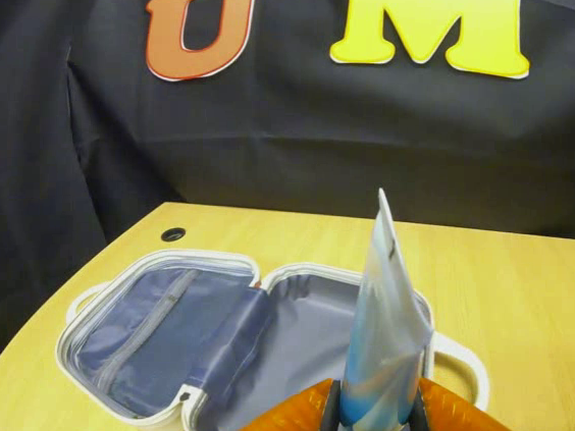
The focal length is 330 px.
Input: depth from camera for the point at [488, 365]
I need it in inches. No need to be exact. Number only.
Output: 11
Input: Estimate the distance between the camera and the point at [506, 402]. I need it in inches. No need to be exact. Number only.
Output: 9
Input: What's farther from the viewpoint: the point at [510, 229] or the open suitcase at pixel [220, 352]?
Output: point at [510, 229]
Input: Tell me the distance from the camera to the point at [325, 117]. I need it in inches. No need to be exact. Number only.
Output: 22
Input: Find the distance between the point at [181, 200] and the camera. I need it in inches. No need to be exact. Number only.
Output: 31
